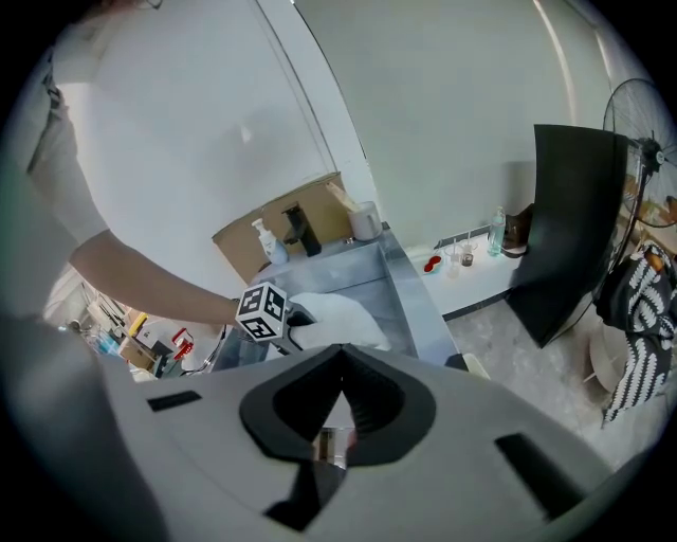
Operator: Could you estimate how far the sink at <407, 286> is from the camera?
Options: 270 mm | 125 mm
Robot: 270 mm
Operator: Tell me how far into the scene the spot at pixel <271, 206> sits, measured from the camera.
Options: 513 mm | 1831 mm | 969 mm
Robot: 513 mm
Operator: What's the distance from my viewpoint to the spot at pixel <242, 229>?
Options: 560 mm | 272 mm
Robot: 560 mm
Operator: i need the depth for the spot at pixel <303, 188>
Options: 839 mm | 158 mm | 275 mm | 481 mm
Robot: 481 mm
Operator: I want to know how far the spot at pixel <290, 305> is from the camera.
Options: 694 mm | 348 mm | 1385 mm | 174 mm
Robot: 348 mm
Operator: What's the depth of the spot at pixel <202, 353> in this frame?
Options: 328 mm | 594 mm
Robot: 594 mm
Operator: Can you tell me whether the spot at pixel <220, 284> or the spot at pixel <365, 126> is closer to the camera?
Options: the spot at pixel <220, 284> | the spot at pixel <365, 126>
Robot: the spot at pixel <365, 126>
